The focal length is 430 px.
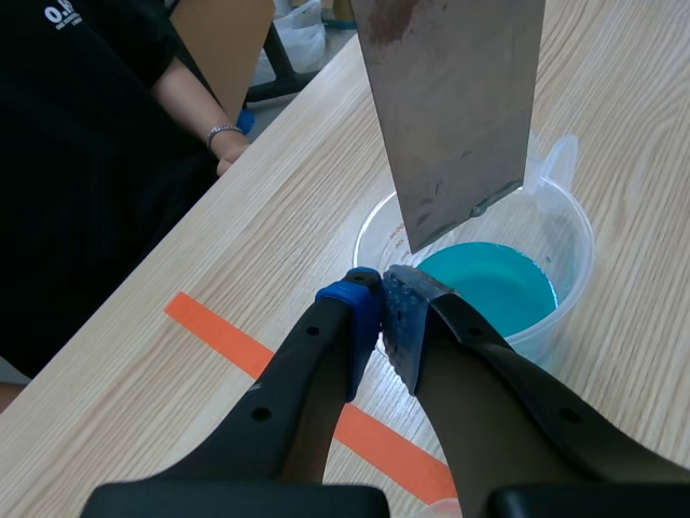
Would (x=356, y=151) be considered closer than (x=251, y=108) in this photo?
Yes

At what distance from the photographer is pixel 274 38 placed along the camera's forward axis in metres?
1.64

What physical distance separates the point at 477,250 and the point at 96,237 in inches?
17.33

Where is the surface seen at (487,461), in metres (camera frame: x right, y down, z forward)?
(0.027, 0.037, 0.081)

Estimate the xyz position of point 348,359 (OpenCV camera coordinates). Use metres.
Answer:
(0.000, 0.023, 0.104)

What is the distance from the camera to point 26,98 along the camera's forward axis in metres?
0.43

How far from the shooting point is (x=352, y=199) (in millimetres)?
331

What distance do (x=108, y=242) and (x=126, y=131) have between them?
0.14 meters

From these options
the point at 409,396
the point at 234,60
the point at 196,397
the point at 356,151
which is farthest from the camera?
the point at 234,60

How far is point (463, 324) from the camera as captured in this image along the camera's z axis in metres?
0.09

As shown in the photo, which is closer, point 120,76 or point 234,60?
point 120,76

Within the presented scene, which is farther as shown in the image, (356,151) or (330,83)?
(330,83)

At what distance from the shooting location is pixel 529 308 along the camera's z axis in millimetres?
210

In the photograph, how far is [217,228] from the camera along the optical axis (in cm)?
36.1

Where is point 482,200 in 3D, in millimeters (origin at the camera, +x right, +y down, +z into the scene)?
(42, -21, 134)

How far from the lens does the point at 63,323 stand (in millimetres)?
497

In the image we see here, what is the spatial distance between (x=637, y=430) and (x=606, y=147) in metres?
0.19

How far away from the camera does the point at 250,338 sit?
28.6cm

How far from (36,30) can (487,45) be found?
534 millimetres

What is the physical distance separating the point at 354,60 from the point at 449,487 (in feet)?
1.33

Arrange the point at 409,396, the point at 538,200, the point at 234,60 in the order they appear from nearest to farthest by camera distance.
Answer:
the point at 538,200 < the point at 409,396 < the point at 234,60

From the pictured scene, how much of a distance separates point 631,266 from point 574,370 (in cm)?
7.2

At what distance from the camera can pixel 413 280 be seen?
11.0cm
